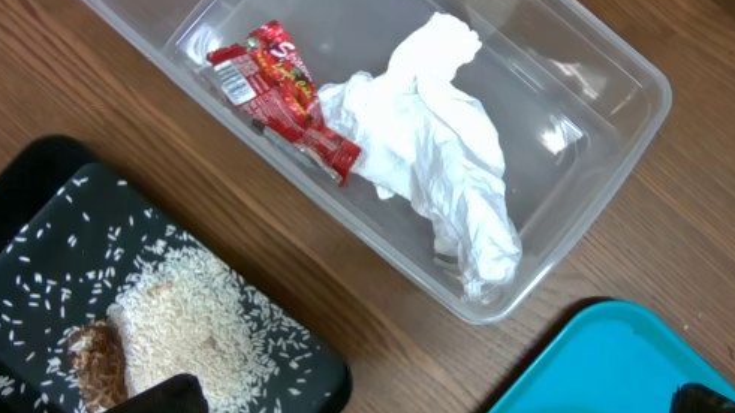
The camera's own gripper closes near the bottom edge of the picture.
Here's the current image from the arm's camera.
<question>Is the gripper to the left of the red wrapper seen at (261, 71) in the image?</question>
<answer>Nope.</answer>
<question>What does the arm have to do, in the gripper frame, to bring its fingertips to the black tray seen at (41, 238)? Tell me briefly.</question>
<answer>You'd move 0.288 m left, 0.085 m down and 0.237 m forward.</answer>
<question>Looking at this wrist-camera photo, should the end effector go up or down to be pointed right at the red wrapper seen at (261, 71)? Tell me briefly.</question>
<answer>In the picture, up.</answer>
